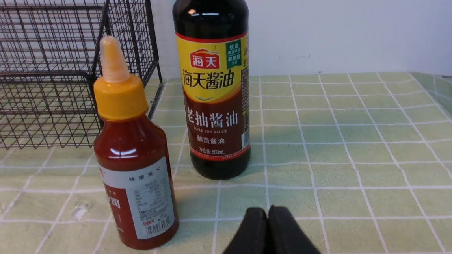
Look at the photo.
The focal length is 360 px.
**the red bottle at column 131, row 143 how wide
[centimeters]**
5.0 cm

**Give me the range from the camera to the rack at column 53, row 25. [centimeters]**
53.0 cm

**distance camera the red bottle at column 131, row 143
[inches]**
9.8 in

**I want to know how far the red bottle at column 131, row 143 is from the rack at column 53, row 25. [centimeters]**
39.3 cm

